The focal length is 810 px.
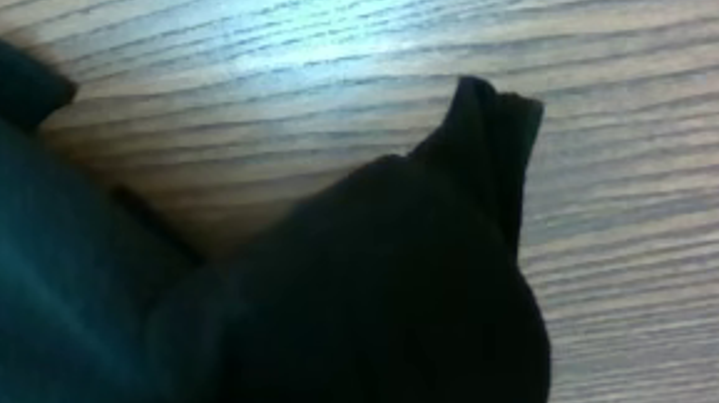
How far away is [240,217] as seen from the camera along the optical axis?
0.293 m

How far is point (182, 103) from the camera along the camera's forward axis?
286mm

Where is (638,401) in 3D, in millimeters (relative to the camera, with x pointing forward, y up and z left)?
(302, -68, -93)

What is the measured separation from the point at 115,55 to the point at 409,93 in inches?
4.18

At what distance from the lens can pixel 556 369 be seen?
0.301 metres

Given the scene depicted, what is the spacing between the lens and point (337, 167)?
29.0 centimetres

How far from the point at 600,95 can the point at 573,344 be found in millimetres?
86

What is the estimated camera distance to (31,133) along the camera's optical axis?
284 mm

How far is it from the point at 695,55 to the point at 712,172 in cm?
3.9

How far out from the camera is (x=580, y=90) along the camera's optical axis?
0.282 m

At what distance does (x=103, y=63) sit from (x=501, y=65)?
14.0cm

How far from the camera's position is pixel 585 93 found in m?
0.283

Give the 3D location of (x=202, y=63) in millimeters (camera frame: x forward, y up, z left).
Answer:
(283, 49, 56)

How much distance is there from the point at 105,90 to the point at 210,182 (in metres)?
0.051

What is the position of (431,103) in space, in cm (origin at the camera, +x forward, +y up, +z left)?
(28.4, 3.4, -2.4)

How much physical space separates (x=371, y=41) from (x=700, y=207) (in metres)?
0.121

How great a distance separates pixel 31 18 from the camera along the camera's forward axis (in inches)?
11.04

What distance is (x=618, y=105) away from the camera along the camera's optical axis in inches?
11.15
